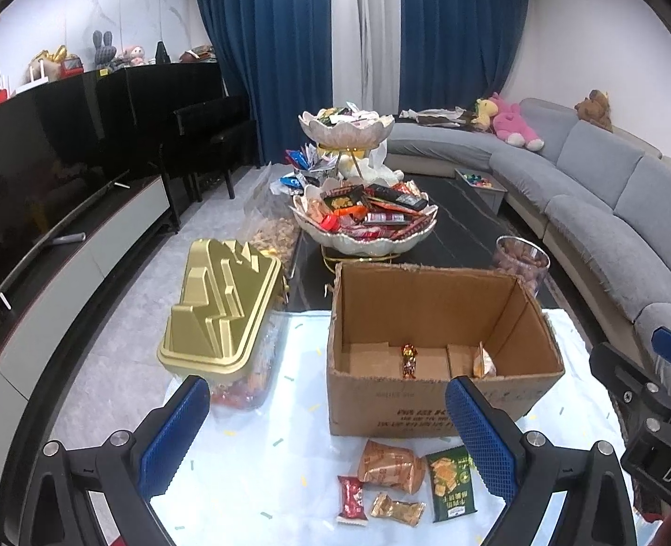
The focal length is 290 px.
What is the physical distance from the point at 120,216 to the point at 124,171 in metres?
0.517

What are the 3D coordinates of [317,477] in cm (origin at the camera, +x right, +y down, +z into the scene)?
(-2.0, 23.2, 26.9)

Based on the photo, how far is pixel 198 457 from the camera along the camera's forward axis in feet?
0.908

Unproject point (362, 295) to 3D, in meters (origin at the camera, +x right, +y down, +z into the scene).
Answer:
(0.033, 0.028, 0.353)

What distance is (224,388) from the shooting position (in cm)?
30.3

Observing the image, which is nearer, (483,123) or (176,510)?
(176,510)

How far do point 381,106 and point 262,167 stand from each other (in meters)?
1.224

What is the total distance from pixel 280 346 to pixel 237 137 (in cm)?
201.2

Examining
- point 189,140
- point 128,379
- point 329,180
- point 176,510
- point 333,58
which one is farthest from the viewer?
point 333,58

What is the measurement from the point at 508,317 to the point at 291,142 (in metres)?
2.485

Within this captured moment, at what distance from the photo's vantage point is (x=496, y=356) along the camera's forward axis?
356 mm

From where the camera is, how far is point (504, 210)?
5.573ft

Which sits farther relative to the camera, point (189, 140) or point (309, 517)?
point (189, 140)

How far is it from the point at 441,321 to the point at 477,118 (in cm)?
233.4

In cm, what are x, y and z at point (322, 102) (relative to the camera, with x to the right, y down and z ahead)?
(-10.4, -147.0, 217.3)

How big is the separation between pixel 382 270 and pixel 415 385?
5.83 inches

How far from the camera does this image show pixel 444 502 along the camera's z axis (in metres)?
0.223

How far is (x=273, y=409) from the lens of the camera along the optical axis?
340 mm

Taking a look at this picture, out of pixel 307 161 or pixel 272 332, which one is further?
pixel 307 161

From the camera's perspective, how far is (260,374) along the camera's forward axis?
13.34 inches

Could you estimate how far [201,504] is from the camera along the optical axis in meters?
0.228

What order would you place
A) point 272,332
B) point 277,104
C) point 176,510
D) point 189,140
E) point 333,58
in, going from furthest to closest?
point 277,104 → point 333,58 → point 189,140 → point 272,332 → point 176,510

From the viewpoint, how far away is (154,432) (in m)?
0.062
